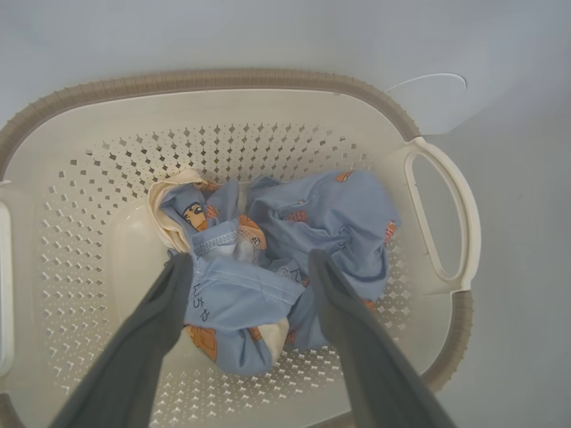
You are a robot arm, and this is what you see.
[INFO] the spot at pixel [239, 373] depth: 8.2 inches
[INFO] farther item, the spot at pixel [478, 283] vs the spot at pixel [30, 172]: The spot at pixel [478, 283]
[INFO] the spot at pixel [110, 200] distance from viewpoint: 9.9 inches
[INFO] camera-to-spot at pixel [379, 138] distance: 9.4 inches
